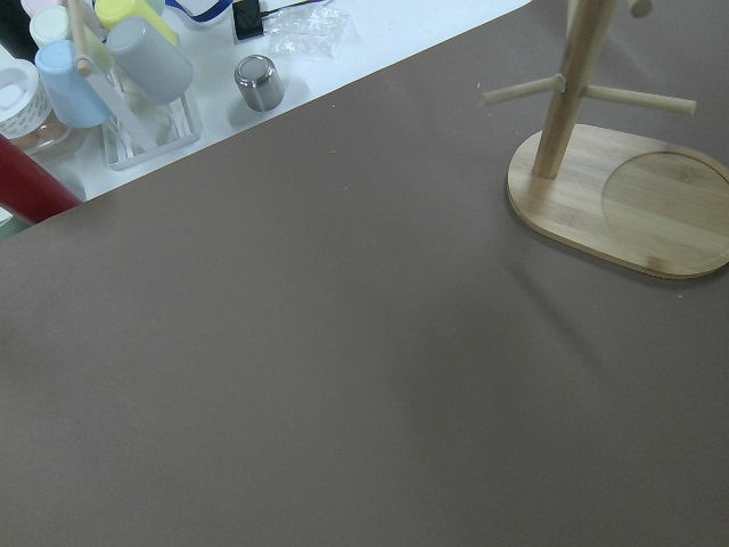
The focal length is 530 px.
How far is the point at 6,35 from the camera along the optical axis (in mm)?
726

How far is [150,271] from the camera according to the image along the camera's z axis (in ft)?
1.793

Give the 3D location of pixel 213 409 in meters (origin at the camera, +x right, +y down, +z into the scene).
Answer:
(-0.137, 0.121, 0.481)

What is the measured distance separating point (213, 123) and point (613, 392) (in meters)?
0.607

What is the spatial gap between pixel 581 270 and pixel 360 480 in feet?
0.887

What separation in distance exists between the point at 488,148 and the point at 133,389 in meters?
0.422

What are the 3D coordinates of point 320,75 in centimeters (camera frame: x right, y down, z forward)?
(-6.3, -28.6, 75.5)

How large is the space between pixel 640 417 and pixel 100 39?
2.397 feet

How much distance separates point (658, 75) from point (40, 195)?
697 millimetres

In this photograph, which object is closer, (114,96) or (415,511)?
(415,511)

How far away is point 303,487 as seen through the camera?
17.48 inches

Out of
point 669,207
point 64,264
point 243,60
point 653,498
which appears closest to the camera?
point 653,498

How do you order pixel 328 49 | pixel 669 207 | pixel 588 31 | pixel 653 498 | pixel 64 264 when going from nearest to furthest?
pixel 588 31 < pixel 653 498 < pixel 669 207 < pixel 64 264 < pixel 328 49

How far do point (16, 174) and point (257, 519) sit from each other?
45.0 cm

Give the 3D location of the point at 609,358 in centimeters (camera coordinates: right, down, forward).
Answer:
(20.8, 7.0, 45.1)

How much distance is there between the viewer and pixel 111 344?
20.48 inches

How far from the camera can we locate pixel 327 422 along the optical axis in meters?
0.462

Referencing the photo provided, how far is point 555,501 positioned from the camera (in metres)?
0.414

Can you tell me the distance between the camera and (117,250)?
1.847 ft

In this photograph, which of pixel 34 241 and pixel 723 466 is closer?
pixel 723 466

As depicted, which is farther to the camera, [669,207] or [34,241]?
[34,241]

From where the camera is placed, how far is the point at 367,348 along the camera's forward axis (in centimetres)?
48.4

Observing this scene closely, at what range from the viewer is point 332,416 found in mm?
464
